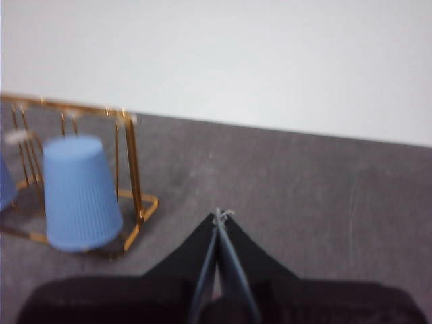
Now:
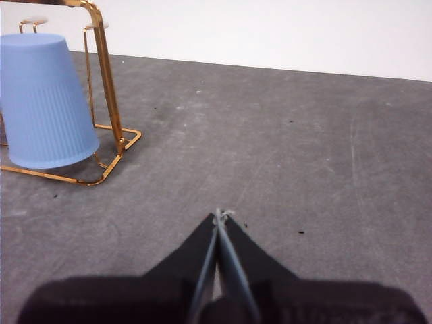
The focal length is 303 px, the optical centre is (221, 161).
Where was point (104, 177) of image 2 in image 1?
[125, 250]
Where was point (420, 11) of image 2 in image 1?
[418, 84]
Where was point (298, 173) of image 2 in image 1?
[299, 250]
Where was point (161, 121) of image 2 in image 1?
[176, 188]
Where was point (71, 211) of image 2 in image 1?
hidden
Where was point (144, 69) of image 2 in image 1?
[162, 129]
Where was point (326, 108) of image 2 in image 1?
[328, 176]
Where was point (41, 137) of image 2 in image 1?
[77, 225]
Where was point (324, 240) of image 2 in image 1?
out of view
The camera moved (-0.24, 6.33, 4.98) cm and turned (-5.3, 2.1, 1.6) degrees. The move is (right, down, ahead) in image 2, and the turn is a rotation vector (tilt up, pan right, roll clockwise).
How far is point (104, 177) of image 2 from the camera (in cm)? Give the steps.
Same point in image 1: (125, 250)
Lens distortion: small
Without the rotation = (125, 250) rotated by (5.3, -2.1, -1.6) degrees = (117, 224)
Disparity in y = 224 - 177 = 47 px
Pixels from centre = 224 - 161 = 63 px
Depth = (focal length * move down - pixels from centre * move ahead) / disparity = (303 * 6.33 - 63 * 4.98) / 47 = (1917.99 - 313.74) / 47 = 1604.25 / 47 = 34.1 cm
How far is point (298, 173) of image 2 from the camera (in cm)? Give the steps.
Same point in image 1: (299, 250)
Lens distortion: small
Without the rotation = (299, 250) rotated by (5.3, -2.1, -1.6) degrees = (288, 218)
Disparity in y = 218 - 173 = 45 px
Pixels from centre = 218 - 161 = 57 px
Depth = (focal length * move down - pixels from centre * move ahead) / disparity = (303 * 6.33 - 57 * 4.98) / 45 = (1917.99 - 283.86) / 45 = 1634.13 / 45 = 36.3 cm
